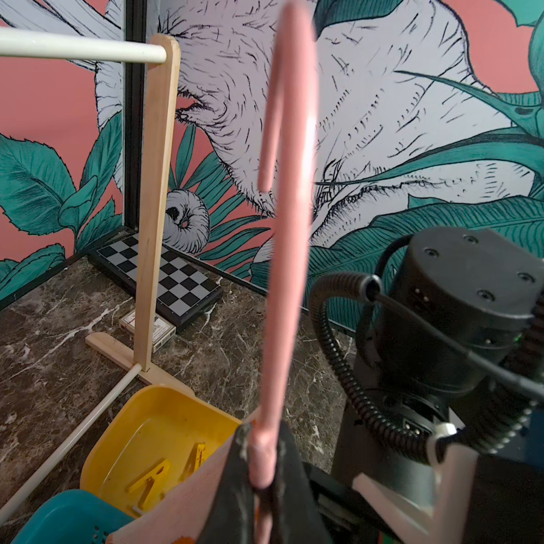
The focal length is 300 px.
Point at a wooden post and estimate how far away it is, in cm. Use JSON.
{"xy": [158, 119], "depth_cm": 30.7}
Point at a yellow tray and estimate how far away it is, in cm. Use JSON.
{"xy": [164, 422], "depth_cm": 46.8}
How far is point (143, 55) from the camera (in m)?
0.250
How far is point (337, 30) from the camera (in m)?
0.540
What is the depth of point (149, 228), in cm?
37.3
